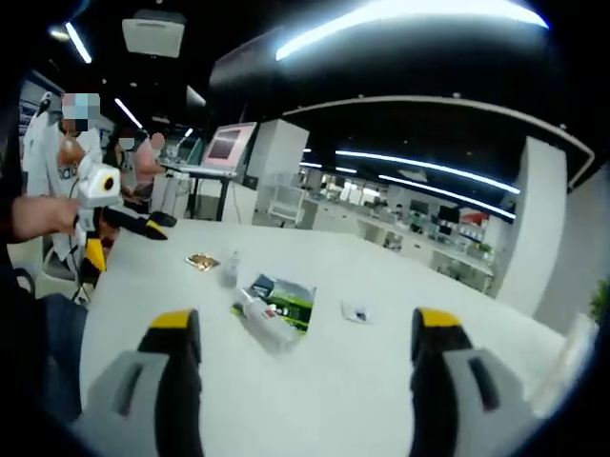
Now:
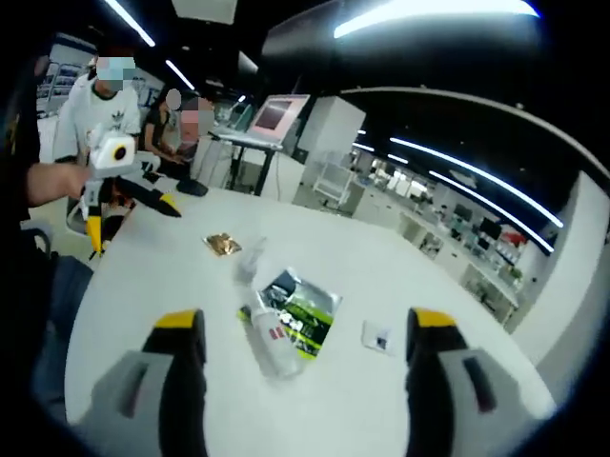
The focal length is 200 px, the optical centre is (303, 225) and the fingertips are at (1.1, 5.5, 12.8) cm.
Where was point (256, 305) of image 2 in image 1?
[245, 299]
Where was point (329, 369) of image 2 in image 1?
[320, 340]
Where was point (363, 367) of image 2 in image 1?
[349, 336]
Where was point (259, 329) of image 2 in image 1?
[253, 315]
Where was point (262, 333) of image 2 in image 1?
[256, 317]
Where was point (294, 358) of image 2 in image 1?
[290, 330]
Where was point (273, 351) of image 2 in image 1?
[269, 328]
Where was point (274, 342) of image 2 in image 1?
[268, 320]
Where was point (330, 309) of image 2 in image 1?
[308, 297]
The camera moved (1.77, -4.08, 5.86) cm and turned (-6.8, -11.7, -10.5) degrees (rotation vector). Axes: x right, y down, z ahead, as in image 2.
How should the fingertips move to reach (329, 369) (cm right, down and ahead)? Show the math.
Same point in image 1: (320, 340)
Lens distortion: too large to triangulate
Depth ≈ 20.3 cm
Right of the camera ≈ 3.2 cm
Down from the camera ≈ 18.3 cm
Offset = (right, down, depth) − fingertips = (3.2, 18.3, 20.3) − (1.1, 5.5, 12.8) = (2.1, 12.8, 7.5) cm
Would closing now pinch that exact spot? no
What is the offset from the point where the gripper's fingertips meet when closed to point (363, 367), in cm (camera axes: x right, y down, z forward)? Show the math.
Same point in image 1: (349, 336)
Lens distortion: too large to triangulate
Depth ≈ 21.9 cm
Right of the camera ≈ 8.3 cm
Down from the camera ≈ 19.8 cm
Offset = (right, down, depth) − fingertips = (8.3, 19.8, 21.9) − (1.1, 5.5, 12.8) = (7.2, 14.3, 9.1) cm
Would closing now pinch that exact spot? no
